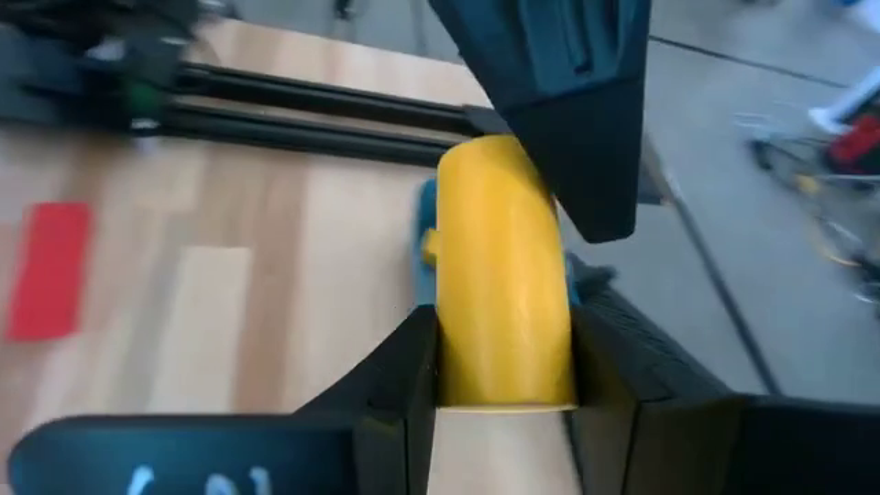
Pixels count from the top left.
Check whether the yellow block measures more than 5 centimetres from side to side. No
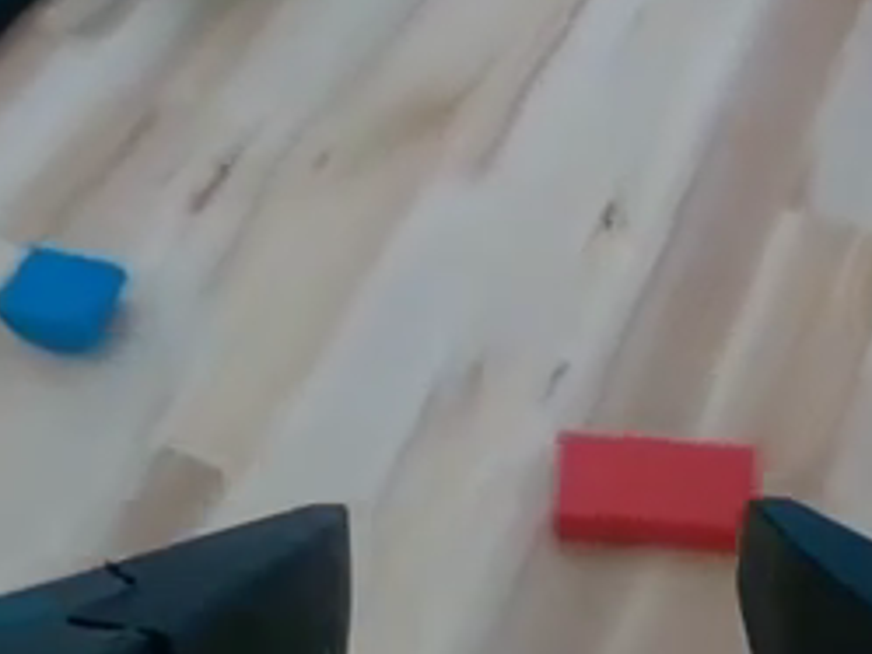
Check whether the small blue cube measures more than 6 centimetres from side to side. No
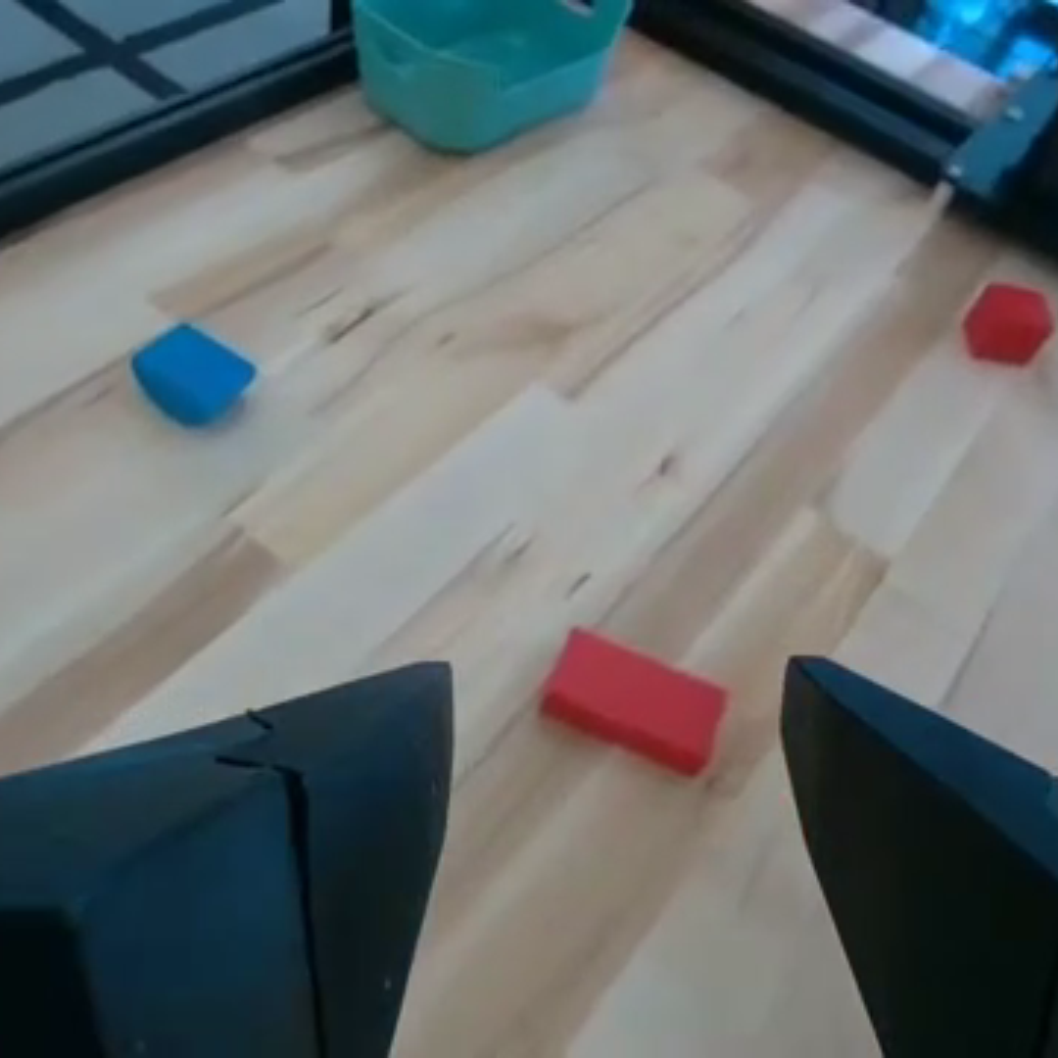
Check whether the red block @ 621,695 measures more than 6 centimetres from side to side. No
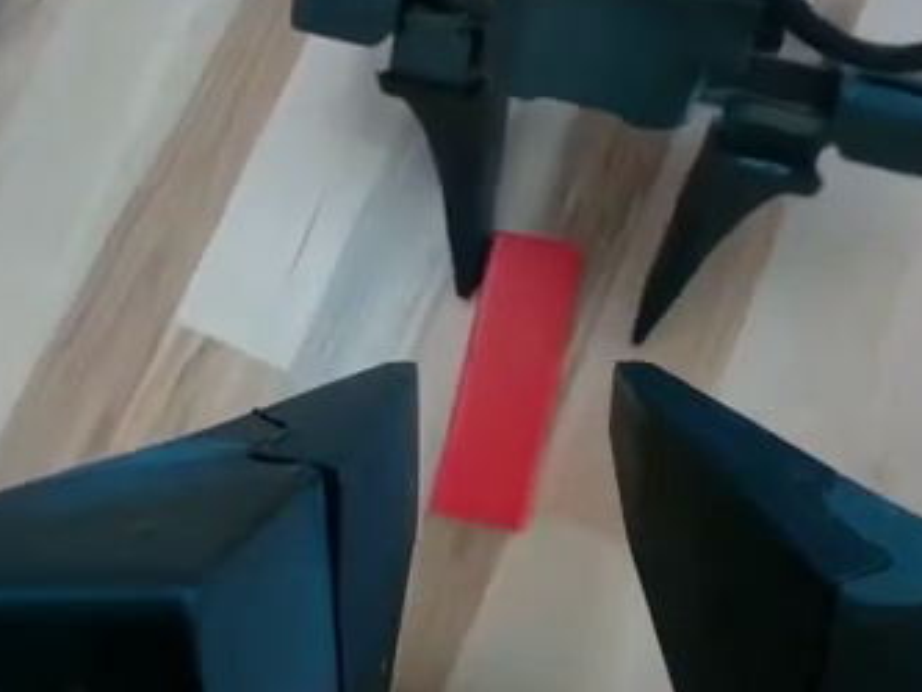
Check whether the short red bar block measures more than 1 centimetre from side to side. Yes
